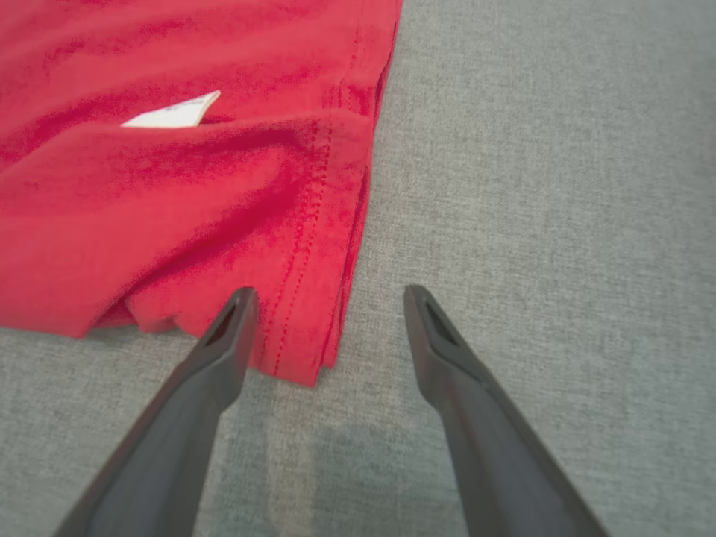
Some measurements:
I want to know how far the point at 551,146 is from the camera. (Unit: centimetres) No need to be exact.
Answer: 16 cm
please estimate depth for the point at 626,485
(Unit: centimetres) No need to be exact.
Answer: 12 cm
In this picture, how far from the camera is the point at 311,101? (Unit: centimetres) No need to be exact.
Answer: 15 cm
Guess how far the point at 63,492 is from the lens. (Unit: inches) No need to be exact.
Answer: 4 in
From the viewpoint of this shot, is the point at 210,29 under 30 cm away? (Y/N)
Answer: Y
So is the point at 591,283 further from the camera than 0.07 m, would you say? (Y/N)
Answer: Y
